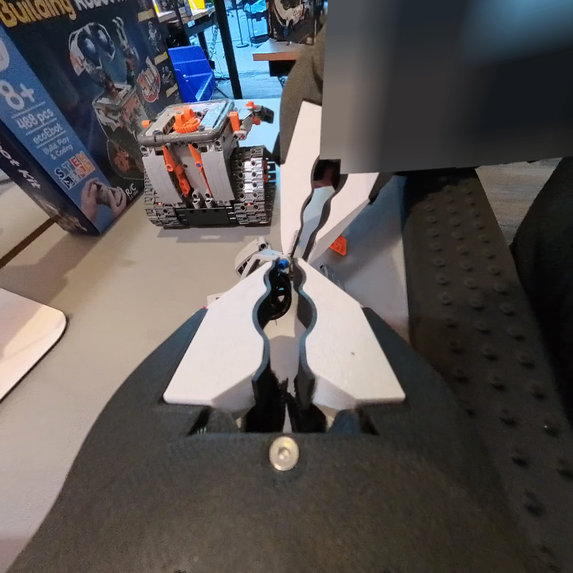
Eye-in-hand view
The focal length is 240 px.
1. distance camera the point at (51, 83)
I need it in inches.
10.1 inches
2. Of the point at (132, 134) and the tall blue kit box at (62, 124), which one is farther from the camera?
the point at (132, 134)
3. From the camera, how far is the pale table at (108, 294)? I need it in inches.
10.8 inches
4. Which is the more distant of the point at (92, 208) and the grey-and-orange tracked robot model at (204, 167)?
the point at (92, 208)
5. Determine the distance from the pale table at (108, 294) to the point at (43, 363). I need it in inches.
3.3 inches
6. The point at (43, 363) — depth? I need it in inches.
9.0 inches
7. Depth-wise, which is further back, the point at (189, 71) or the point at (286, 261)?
the point at (189, 71)
